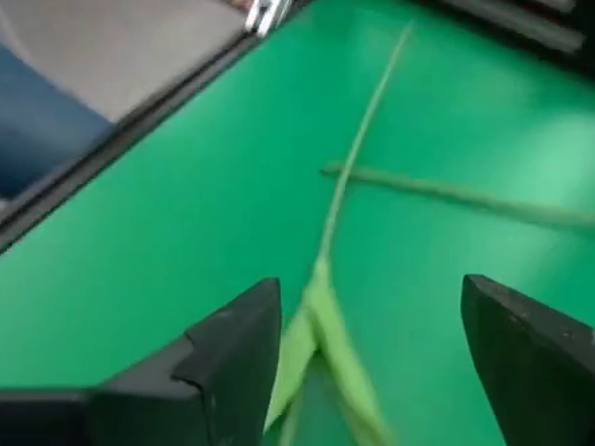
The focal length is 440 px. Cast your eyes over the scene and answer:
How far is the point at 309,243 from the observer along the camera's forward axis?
0.251 meters

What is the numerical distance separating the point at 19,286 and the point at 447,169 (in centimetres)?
25.7

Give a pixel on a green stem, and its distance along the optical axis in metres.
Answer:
(351, 161), 0.282 metres

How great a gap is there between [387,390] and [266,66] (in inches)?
9.82

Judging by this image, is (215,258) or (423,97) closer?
(215,258)

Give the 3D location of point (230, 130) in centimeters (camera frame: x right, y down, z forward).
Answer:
(-4.5, -6.2, 30.0)

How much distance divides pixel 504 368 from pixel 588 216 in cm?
23.4

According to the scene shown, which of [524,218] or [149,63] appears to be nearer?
[524,218]

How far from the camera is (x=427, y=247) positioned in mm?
249

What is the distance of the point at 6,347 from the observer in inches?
8.54

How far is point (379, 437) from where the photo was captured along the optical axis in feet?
0.625

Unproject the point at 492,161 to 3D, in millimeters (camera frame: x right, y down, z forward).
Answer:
(130, -41, 285)

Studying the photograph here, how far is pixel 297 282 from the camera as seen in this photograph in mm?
237

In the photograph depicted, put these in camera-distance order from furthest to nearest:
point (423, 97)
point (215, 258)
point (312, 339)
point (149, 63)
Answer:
point (149, 63) > point (423, 97) > point (215, 258) > point (312, 339)

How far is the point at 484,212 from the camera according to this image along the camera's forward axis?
26.2 centimetres

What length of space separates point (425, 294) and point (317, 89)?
6.85 inches

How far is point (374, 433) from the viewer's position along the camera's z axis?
0.192 meters

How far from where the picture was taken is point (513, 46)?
0.353m
